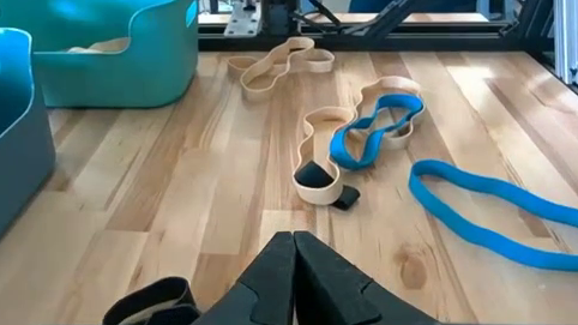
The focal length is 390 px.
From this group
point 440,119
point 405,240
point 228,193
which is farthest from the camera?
point 440,119

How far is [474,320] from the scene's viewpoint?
24.4 cm

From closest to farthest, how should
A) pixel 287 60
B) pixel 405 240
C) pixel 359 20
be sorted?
pixel 405 240 → pixel 287 60 → pixel 359 20

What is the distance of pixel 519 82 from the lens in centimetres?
51.8

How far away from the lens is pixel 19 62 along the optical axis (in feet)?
1.091

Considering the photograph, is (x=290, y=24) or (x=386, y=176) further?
(x=290, y=24)

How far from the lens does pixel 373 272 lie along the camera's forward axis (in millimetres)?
272

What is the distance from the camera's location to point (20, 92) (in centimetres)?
34.9

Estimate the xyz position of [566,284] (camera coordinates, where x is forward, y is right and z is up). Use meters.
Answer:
(0.268, 0.185, -0.082)

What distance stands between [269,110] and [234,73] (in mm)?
106

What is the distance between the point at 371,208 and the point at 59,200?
0.268 meters

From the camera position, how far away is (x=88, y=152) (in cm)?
38.1

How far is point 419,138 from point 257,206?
7.54 inches

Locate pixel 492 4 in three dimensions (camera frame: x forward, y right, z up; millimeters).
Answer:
(2247, 1106, 862)

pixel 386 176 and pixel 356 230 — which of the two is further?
pixel 386 176

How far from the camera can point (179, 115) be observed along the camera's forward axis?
0.442 m

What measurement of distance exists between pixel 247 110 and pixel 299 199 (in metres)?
0.161

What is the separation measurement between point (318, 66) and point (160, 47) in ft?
0.719

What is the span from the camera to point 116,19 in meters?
0.540

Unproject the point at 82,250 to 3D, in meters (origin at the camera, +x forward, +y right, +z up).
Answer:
(0.280, -0.157, -0.066)

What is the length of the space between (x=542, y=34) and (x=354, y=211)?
0.461 metres

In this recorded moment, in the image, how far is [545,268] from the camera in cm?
27.6

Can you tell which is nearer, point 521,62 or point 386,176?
point 386,176
